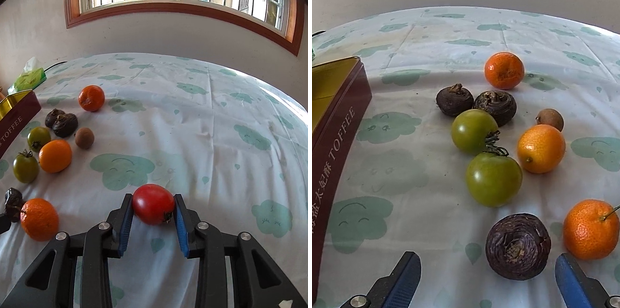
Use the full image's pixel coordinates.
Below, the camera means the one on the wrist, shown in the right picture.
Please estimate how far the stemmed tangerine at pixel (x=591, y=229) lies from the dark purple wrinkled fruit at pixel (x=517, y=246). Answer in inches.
1.8
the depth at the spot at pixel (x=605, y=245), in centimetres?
10.9
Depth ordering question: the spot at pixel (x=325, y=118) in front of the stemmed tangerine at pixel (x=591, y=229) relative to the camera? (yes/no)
No
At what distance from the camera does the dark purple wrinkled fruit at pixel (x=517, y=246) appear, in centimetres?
11.6
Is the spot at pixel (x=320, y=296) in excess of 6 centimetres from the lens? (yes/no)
Yes
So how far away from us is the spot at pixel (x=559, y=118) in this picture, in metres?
0.192
